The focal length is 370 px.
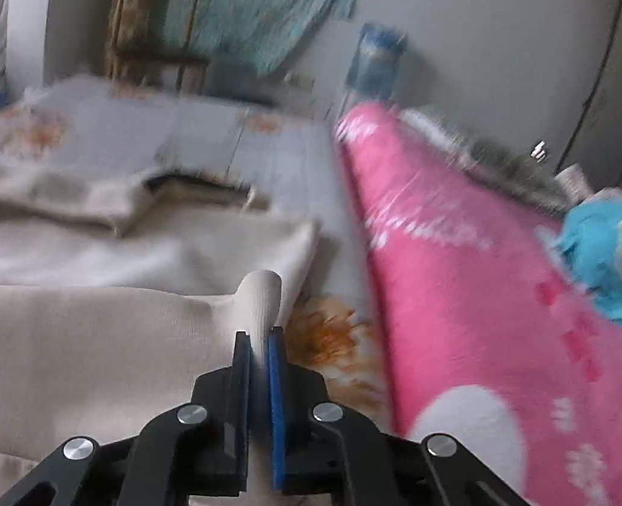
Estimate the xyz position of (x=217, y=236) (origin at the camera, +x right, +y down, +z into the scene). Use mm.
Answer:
(-77, -13, 297)

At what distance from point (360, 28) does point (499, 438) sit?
202.0cm

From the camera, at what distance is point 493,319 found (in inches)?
12.30

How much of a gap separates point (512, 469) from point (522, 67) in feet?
7.632

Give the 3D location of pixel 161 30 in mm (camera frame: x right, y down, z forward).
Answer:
(-787, -1253, 1662)

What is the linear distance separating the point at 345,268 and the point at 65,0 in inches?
73.61

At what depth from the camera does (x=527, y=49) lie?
1.687 m

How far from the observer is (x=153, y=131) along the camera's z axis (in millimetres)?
486

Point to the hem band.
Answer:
(21, 330)

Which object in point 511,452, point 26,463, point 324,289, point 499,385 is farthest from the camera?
point 324,289

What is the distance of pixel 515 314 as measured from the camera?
13.12 inches

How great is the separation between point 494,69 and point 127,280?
2277mm

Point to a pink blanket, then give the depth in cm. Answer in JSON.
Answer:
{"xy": [501, 307], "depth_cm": 33.4}

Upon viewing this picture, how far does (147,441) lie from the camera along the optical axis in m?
0.060

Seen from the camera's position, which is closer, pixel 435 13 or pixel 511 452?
pixel 511 452

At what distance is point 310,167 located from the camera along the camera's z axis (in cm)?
50.7

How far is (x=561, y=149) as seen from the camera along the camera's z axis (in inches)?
79.89

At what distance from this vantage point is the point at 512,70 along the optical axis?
1782mm

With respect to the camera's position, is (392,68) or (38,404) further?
(392,68)
